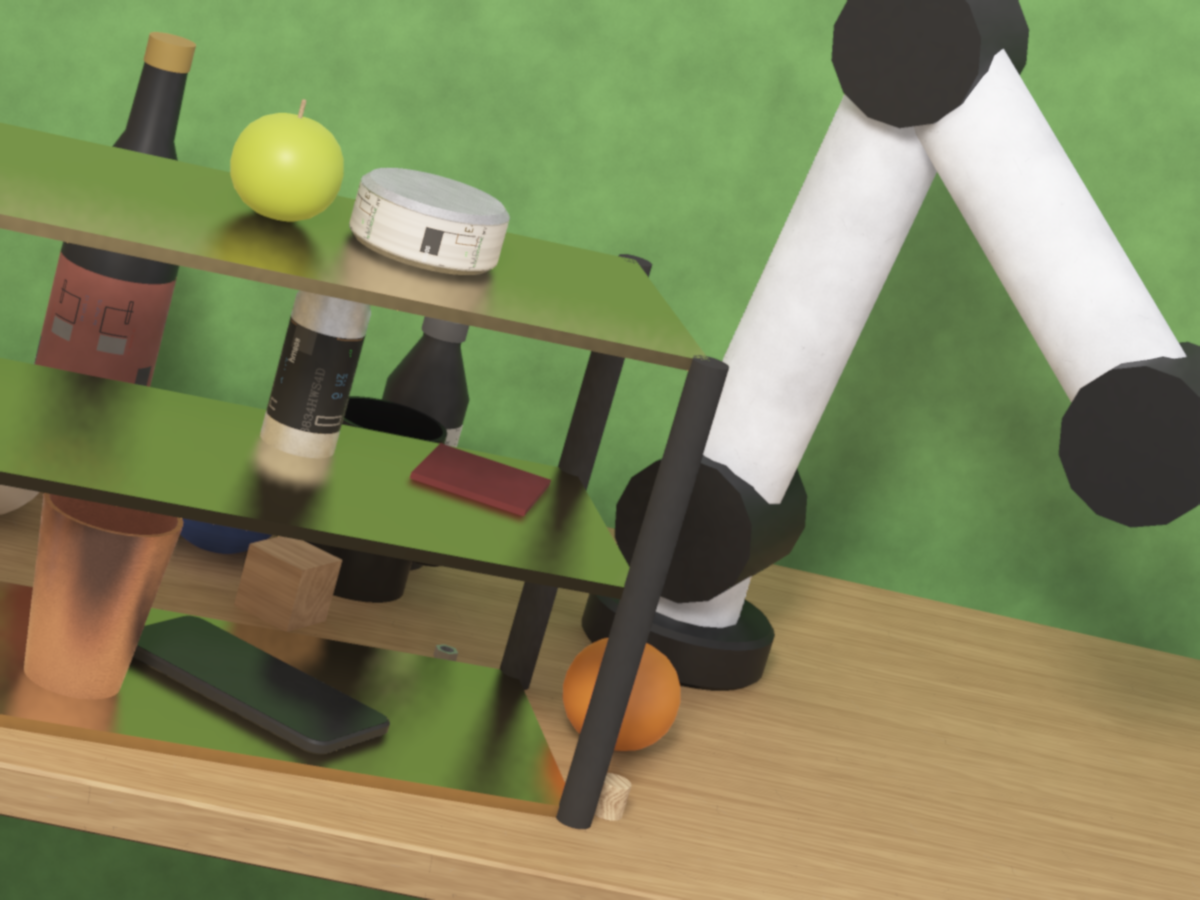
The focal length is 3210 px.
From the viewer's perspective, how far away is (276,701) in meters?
1.820

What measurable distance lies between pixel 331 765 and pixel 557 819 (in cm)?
13.3

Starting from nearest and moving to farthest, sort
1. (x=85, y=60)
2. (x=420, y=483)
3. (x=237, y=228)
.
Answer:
(x=237, y=228) < (x=420, y=483) < (x=85, y=60)

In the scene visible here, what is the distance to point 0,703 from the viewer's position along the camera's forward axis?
1.735 metres

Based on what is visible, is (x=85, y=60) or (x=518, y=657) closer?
(x=518, y=657)

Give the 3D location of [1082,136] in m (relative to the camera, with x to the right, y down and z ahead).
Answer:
(0.360, -0.234, 2.395)

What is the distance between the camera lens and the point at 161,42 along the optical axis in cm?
201.8

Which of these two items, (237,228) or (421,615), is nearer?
(237,228)

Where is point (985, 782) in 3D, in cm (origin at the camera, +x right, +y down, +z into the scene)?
(24.6, 21.2, 205.2)

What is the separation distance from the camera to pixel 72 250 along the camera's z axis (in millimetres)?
2046

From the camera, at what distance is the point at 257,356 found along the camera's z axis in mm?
2378

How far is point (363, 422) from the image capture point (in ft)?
6.841

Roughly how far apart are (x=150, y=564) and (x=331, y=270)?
7.63 inches

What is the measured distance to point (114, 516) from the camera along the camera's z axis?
1801 mm

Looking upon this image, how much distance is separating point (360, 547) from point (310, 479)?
0.270 ft

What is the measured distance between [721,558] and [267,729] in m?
0.367

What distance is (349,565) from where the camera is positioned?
6.692 ft

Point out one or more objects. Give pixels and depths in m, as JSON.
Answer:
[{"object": "block", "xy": [287, 583], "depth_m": 1.961}, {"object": "phone", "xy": [257, 685], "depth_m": 1.834}]
